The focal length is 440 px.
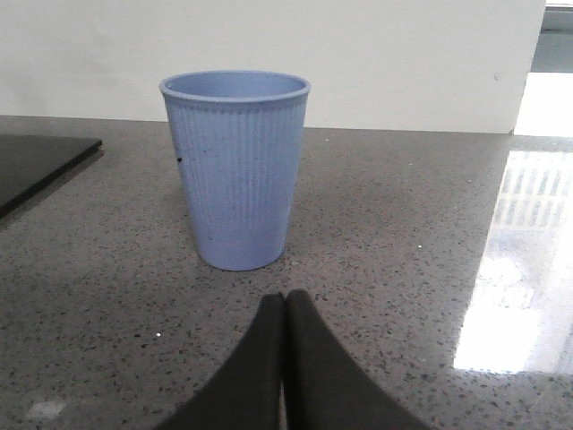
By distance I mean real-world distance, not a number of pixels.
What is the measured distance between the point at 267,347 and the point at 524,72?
0.55m

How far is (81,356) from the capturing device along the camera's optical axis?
0.675 ft

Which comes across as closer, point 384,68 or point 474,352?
point 474,352

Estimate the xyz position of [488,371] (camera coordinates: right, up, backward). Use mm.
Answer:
(91, -76, -203)

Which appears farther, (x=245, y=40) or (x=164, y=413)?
(x=245, y=40)

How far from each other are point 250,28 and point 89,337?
40.9 centimetres

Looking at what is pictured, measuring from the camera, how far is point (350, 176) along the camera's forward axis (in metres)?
0.42

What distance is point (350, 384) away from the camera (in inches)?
2.69

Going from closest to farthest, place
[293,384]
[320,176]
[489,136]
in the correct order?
[293,384], [320,176], [489,136]

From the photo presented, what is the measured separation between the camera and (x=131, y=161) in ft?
1.45

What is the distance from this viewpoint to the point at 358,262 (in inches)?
11.09

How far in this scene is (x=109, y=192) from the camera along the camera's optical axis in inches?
14.78

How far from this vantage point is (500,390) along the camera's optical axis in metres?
0.19

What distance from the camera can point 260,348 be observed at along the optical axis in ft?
0.27

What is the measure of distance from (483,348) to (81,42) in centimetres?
53.6

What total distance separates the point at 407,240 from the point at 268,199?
0.12 m

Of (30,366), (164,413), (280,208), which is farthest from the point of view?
(280,208)

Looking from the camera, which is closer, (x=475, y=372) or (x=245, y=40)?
(x=475, y=372)

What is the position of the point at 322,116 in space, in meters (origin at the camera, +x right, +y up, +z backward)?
(0.042, 0.113, -0.559)

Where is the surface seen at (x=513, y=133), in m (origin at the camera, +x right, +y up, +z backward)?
(0.271, 0.088, -0.536)

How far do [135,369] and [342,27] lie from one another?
442 mm

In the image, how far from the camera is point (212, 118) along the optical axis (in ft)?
0.72

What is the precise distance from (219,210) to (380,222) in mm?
137
